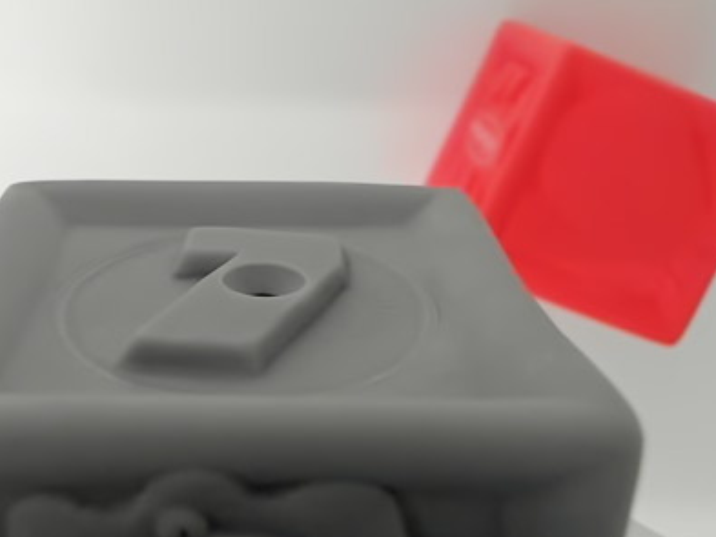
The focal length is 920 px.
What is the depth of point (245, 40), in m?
0.245
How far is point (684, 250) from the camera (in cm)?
20.5
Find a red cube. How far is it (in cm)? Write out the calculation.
Pixel: (616, 181)
Endpoints: (550, 300), (646, 75)
Size in pixels = √((646 - 550)² + (300 - 75)²) = 245 px
True size ≈ 5.3 cm
Distance = focal length · true size / size in pixels = 920 · 5.3 / 245 = 19.9 cm
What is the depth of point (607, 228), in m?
0.204
